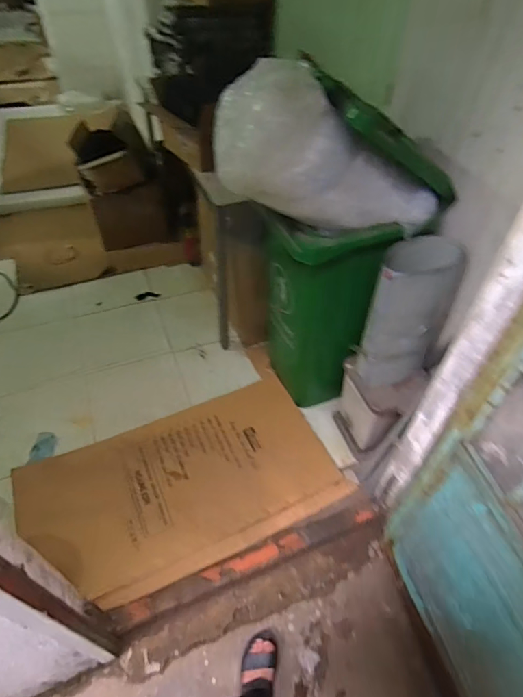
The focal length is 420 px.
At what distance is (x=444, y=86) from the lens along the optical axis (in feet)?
3.85

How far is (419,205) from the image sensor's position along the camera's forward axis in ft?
3.61

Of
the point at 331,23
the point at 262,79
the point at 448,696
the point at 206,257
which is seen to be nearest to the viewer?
the point at 262,79

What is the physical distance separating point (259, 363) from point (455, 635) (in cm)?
115.8

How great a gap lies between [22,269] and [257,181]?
1.77 meters

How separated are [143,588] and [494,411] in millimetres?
1062

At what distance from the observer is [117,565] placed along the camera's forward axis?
128.7 cm

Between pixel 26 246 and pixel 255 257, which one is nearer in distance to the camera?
pixel 255 257

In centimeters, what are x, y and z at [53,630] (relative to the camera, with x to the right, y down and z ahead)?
(-41.6, 56.3, 84.6)

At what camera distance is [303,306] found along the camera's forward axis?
1.38m

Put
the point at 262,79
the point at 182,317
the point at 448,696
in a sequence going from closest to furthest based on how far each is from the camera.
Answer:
the point at 262,79 → the point at 448,696 → the point at 182,317

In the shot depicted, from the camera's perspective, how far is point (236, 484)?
59.42 inches

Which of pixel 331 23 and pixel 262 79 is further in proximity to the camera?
pixel 331 23

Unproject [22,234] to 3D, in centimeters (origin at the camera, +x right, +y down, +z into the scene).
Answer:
(-132.2, -63.0, 234.1)

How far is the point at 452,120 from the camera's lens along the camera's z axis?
1.18m

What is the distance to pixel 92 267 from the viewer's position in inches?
87.86

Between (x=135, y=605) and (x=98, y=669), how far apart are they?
7.51 inches

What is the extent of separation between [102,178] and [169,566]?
1.83m

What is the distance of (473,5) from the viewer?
40.32 inches

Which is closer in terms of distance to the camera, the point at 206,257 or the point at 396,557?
the point at 396,557

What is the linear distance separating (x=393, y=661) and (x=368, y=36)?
1912 millimetres

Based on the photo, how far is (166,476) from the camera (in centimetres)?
152.0

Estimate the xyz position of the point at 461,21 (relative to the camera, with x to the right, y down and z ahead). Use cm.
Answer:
(50.3, -82.4, 106.9)
